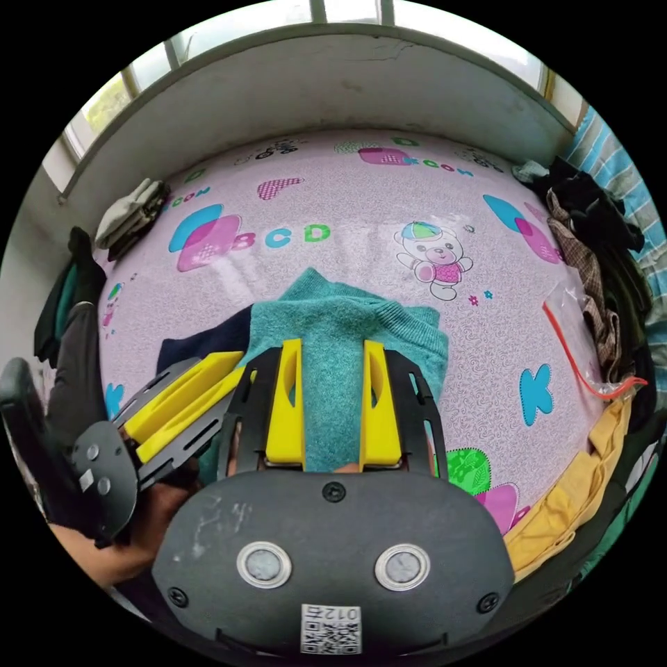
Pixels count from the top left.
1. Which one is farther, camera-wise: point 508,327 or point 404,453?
It would be point 508,327.
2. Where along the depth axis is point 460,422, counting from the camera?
About 19.1 cm from the camera.
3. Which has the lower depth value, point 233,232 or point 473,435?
Looks like point 473,435.
